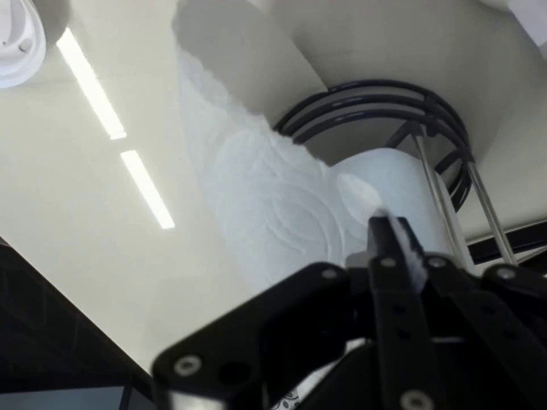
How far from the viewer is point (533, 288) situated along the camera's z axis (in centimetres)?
10.6

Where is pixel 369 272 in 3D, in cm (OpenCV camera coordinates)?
(2.9, 2.0, 12.2)

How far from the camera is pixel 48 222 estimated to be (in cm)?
39.9

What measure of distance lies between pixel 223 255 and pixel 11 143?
7.90 inches

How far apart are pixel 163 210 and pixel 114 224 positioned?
0.169 ft

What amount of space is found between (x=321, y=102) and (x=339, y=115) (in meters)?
0.016

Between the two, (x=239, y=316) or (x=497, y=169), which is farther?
(x=497, y=169)

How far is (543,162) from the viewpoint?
1.079ft

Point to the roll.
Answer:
[412,179]

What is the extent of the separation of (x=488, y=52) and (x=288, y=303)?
0.238m

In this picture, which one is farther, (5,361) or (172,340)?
(5,361)

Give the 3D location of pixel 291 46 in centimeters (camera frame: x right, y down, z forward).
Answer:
(1.2, -9.9, 26.2)

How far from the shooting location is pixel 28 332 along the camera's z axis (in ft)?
8.385

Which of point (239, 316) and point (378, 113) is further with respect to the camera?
point (378, 113)

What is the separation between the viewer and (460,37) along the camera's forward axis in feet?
0.828

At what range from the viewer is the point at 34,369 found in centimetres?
295.8

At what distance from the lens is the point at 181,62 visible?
27.0cm

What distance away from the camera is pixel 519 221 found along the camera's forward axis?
0.386m
